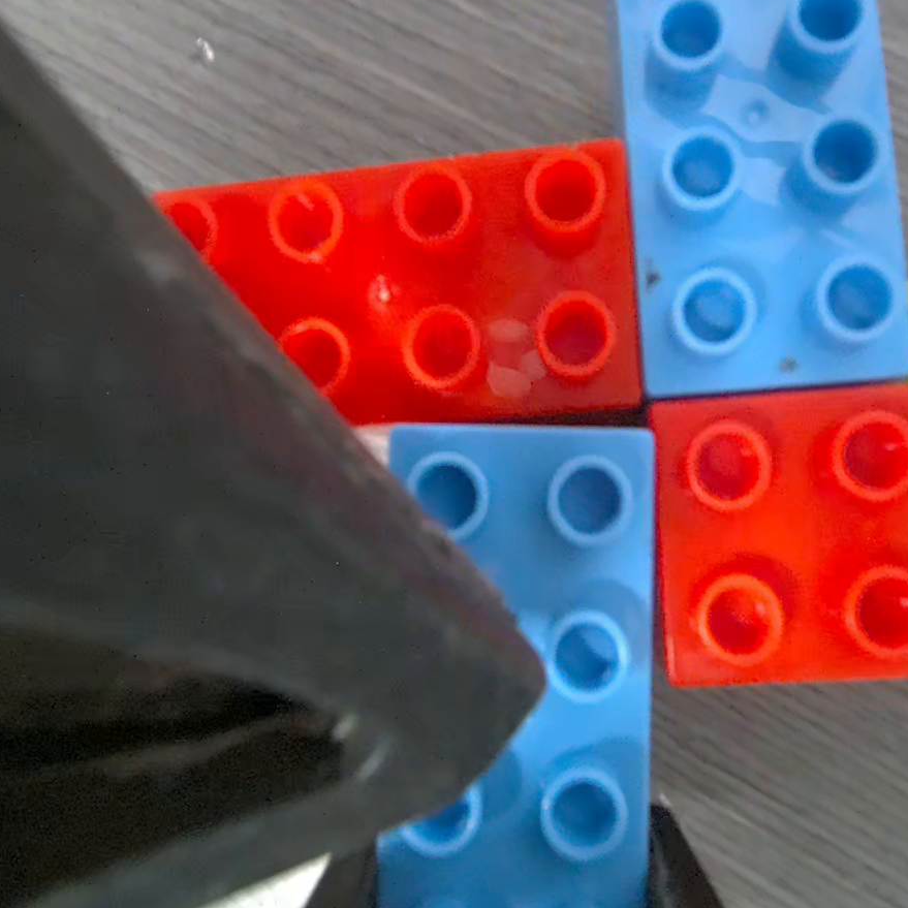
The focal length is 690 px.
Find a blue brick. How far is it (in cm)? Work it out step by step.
Position in the image: (751, 57)
Edge pixels: (624, 132), (887, 105)
Size in the image = sqrt((887 - 624)^2 + (132 - 105)^2) = 264 px
Real size: about 3.0 cm
Depth = focal length * real size / size in the image = 690 * 3.0 / 264 = 7.8 cm
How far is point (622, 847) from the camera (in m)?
0.074
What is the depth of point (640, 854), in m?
0.074
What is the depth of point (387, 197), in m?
0.081
